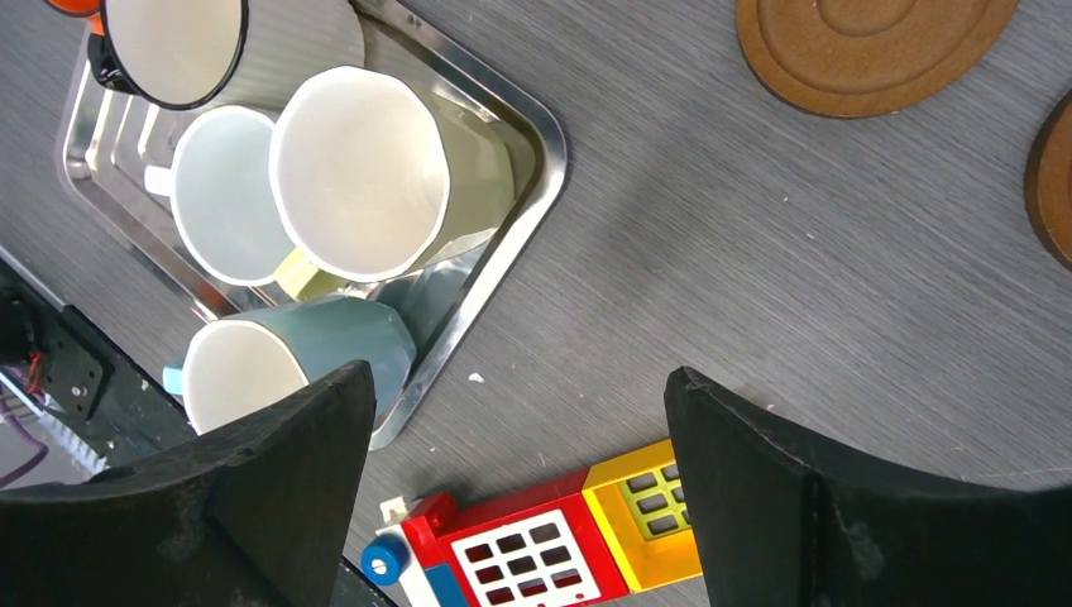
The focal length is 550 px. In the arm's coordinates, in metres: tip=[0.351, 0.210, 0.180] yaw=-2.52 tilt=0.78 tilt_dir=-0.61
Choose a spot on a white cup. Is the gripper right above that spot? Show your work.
White cup: pixel (388, 163)
Spot straight below the gripper: (614, 301)
Gap right in the picture ~ -0.095 m
Gap up in the picture ~ 0.069 m
Picture right, in the arm's axes = (cos(yaw), sin(yaw)) = (cos(-2.52), sin(-2.52)) = (-0.813, -0.582)
Picture up, in the arm's axes = (-sin(yaw), cos(yaw)) = (0.582, -0.813)
Move = gap right * picture right + gap up * picture up = -0.095 * (-0.813, -0.582) + 0.069 * (0.582, -0.813) = (0.117, -0.001) m
Target = tip + move = (0.351, 0.210) + (0.117, -0.001) = (0.468, 0.209) m
Distance to move = sqrt(0.117**2 + (-0.001)**2) = 0.117 m
Lined up (within 0.02 m)? 0.117 >= 0.02, so no
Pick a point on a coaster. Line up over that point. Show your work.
Coaster: pixel (853, 57)
Spot straight below the gripper: (614, 301)
Gap right in the picture ~ 0.106 m
Gap up in the picture ~ 0.116 m
Picture right, in the arm's axes = (cos(yaw), sin(yaw)) = (cos(-2.52), sin(-2.52)) = (-0.813, -0.582)
Picture up, in the arm's axes = (-sin(yaw), cos(yaw)) = (0.582, -0.813)
Move = gap right * picture right + gap up * picture up = 0.106 * (-0.813, -0.582) + 0.116 * (0.582, -0.813) = (-0.019, -0.156) m
Target = tip + move = (0.351, 0.210) + (-0.019, -0.156) = (0.332, 0.054) m
Distance to move = sqrt((-0.019)**2 + (-0.156)**2) = 0.157 m
Lined up to begin with (within 0.02 m)? 0.157 >= 0.02, so no
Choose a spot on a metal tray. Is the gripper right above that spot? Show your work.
Metal tray: pixel (120, 133)
Spot straight below the gripper: (614, 301)
Gap right in the picture ~ -0.369 m
Gap up in the picture ~ 0.110 m
Picture right, in the arm's axes = (cos(yaw), sin(yaw)) = (cos(-2.52), sin(-2.52)) = (-0.813, -0.582)
Picture up, in the arm's axes = (-sin(yaw), cos(yaw)) = (0.582, -0.813)
Move = gap right * picture right + gap up * picture up = -0.369 * (-0.813, -0.582) + 0.110 * (0.582, -0.813) = (0.364, 0.125) m
Target = tip + move = (0.351, 0.210) + (0.364, 0.125) = (0.715, 0.335) m
Distance to move = sqrt(0.364**2 + 0.125**2) = 0.385 m
Lined up (within 0.02 m)? 0.385 >= 0.02, so no
